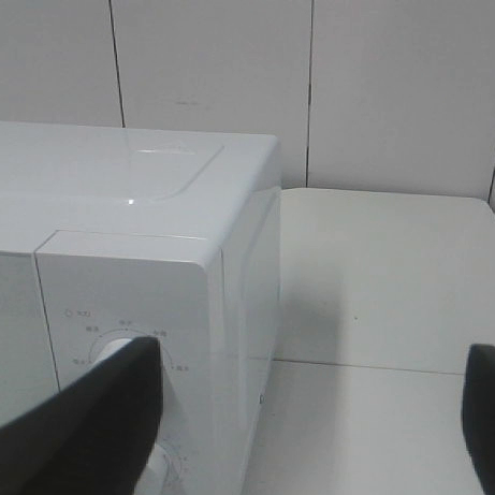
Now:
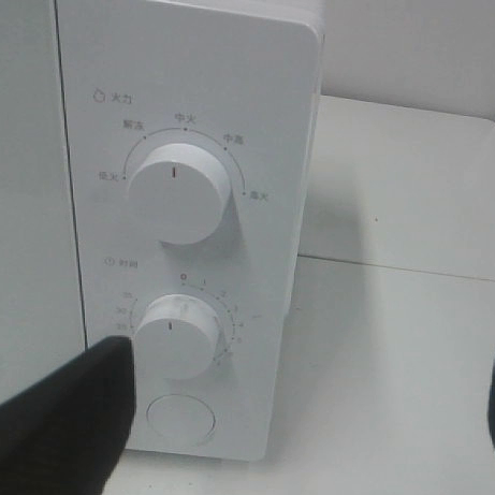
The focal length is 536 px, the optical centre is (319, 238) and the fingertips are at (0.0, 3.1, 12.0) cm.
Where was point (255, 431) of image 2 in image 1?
out of view
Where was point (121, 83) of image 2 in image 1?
[82, 304]
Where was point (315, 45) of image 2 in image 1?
[204, 272]
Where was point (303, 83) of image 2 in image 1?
[199, 296]
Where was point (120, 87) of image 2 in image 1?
[82, 307]
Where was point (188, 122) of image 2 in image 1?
[128, 325]
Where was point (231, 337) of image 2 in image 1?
[179, 468]
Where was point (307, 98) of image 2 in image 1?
[205, 303]
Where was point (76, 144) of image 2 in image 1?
[56, 343]
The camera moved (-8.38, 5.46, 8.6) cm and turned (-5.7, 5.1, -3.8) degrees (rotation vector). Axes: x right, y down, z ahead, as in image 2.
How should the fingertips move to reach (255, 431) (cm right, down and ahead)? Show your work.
Same point in image 1: out of view, so can't triangulate
Depth by eye ≈ 28.7 cm
Right of the camera = (x - centre x) · depth / focal length = (255 - 319) · 28.7 / 536 = -3.4 cm
Down from the camera = (y - centre y) · depth / focal length = (431 - 238) · 28.7 / 536 = 10.3 cm
Offset = (right, down, depth) - fingertips = (-3.4, 10.3, 28.7) - (0.0, 3.1, 12.0) = (-3.4, 7.2, 16.7) cm
Is that point where the fingertips would close? no
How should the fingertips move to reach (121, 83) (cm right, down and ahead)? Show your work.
Same point in image 1: (82, 304)
Lens distortion: small
Corrected for the turn = (82, 304) rotated by (5.7, -5.1, 3.8) degrees = (22, 234)
Parallax in y = 234 - 83 = 151 px
Pixels from centre = 234 - 238 = -4 px
Depth = (focal length · move down - pixels from centre · move ahead) / parallax = (536 · 5.46 - (-4) · 8.6) / 151 = (2926.56 - (-34.4)) / 151 = 2960.96 / 151 = 19.6 cm
Right of the camera ≈ -7.1 cm
Down from the camera ≈ -5.6 cm
Offset = (right, down, depth) - fingertips = (-7.1, -5.6, 19.6) - (0.0, 3.1, 12.0) = (-7.1, -8.7, 7.6) cm
Is that point where the fingertips would close? no
